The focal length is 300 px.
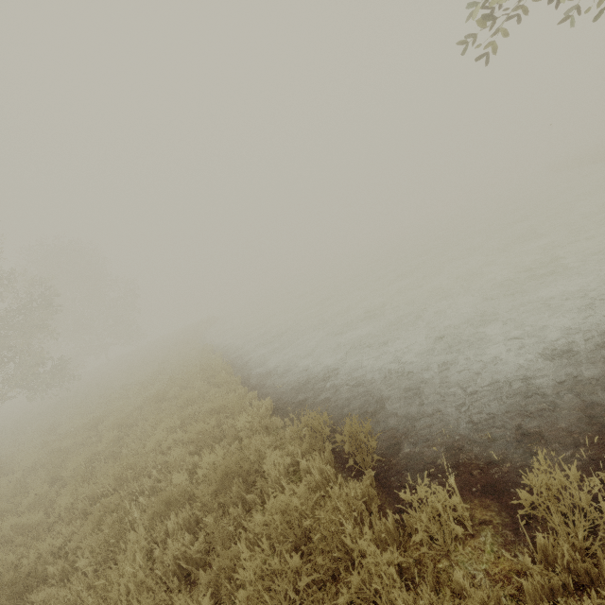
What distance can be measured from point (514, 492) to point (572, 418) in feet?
4.22

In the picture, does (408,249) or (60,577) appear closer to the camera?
(60,577)

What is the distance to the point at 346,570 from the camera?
2900 mm

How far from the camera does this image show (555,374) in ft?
14.2

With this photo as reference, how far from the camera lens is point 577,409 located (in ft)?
11.7

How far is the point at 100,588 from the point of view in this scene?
316 cm

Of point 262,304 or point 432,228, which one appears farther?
point 432,228

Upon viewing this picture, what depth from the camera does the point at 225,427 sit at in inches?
252

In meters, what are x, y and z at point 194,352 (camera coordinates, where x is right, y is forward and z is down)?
(-6.09, 17.03, 2.79)

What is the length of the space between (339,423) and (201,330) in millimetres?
27646

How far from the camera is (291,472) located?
447 cm

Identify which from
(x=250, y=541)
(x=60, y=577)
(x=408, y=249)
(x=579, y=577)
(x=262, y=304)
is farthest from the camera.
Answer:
(x=262, y=304)

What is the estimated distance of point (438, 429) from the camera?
13.8 feet

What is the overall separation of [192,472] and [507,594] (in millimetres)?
4818

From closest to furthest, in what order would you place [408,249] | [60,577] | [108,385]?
[60,577] < [108,385] < [408,249]

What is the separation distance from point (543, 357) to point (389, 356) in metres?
2.99

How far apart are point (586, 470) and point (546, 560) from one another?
112 centimetres

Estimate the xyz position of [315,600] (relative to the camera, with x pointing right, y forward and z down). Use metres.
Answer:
(0.11, 2.52, 2.48)

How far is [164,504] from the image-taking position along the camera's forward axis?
14.3 feet

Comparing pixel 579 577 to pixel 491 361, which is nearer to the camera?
pixel 579 577

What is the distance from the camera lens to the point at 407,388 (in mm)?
5566

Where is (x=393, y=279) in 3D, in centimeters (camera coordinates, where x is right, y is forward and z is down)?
(523, 1736, -133)

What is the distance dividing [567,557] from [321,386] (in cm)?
525
